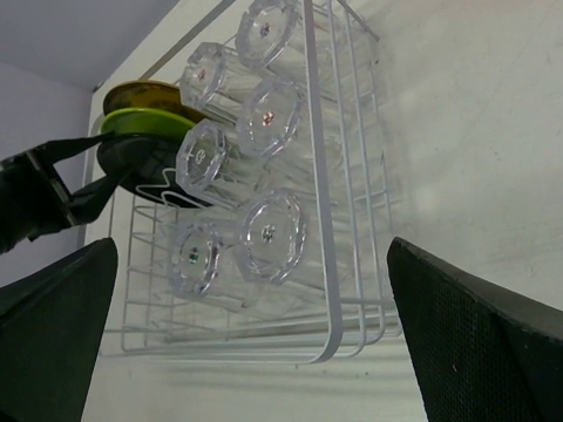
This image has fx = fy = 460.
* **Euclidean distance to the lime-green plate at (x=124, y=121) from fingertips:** 35.4cm
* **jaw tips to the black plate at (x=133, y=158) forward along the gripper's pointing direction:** 24.2cm
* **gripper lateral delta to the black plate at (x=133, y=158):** 12.7cm left
